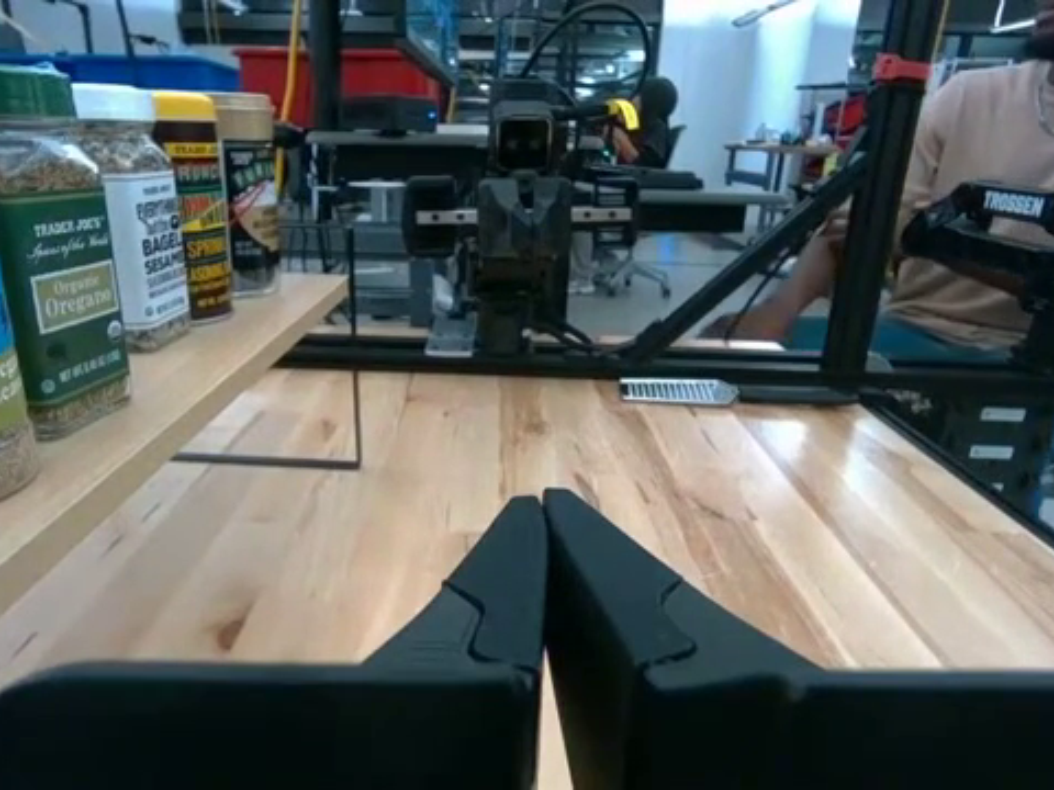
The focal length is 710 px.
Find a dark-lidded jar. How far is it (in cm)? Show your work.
Position in the image: (40, 167)
Endpoints: (16, 69), (91, 421)
Apparent size = √((91 − 16)² + (421 − 69)²) = 360 px
Physical size ≈ 10.7 cm
Distance = focal length × physical size ÷ apparent size = 710 × 10.7 ÷ 360 = 21.1 cm
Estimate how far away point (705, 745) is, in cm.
4.6
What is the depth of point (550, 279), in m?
0.745
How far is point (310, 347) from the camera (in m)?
0.807
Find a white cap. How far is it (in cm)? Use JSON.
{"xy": [108, 102], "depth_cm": 27.6}
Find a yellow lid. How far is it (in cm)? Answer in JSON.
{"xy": [181, 106], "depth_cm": 32.4}
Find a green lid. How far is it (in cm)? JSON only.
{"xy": [25, 91], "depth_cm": 19.8}
